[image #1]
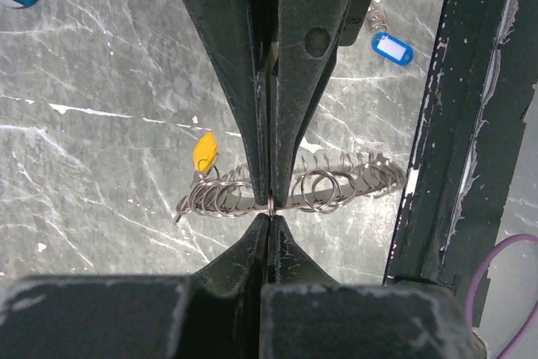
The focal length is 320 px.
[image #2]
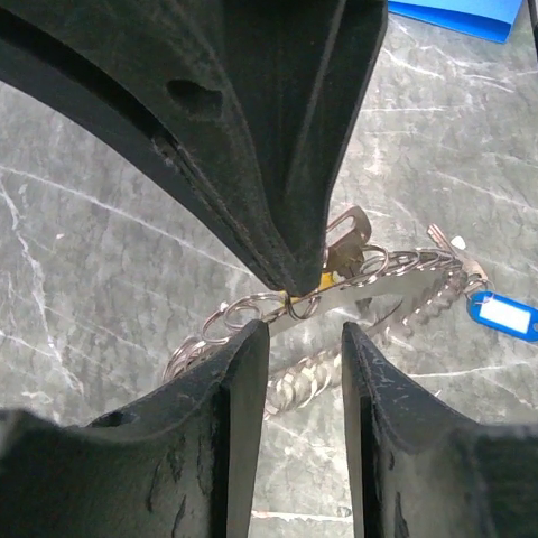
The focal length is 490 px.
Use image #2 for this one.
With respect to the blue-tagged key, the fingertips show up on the left side of the frame.
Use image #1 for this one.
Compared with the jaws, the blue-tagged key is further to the right in the image.
